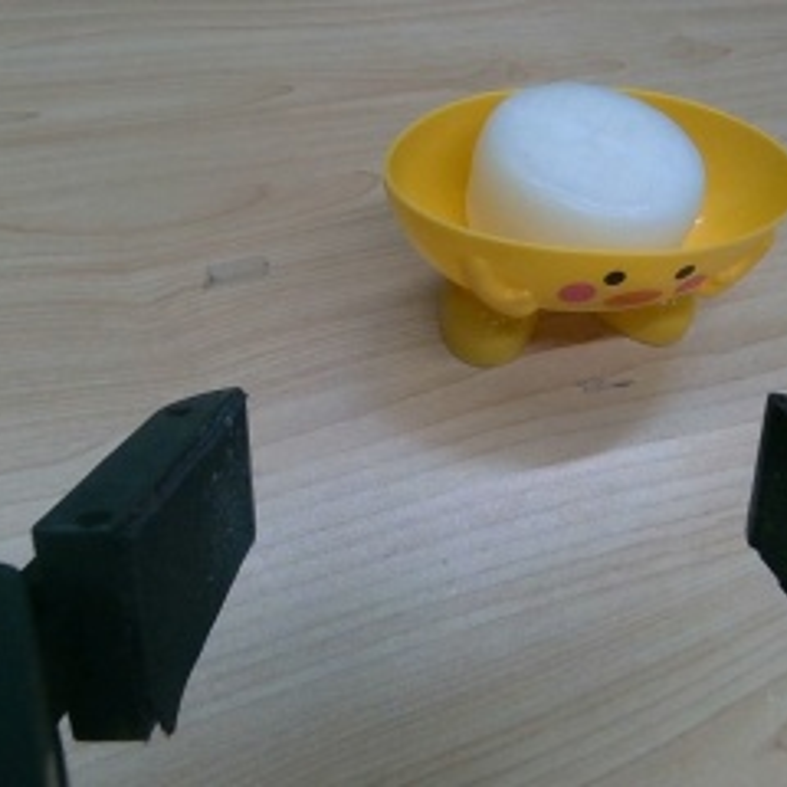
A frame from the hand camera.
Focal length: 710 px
Prompt: What's the depth to the footed yellow plastic bowl? I need it in millimeters.
Response: 185 mm

Prompt: Determine the physical width of the white puck. I need it in millimeters.
Response: 63 mm

Prompt: how far apart the footed yellow plastic bowl at column 516, row 267 and the white puck at column 585, row 162
I need it in millimeters.
Response: 35 mm

Prompt: From this vantage point, how far off is the white puck? I need it in millimeters.
Response: 189 mm

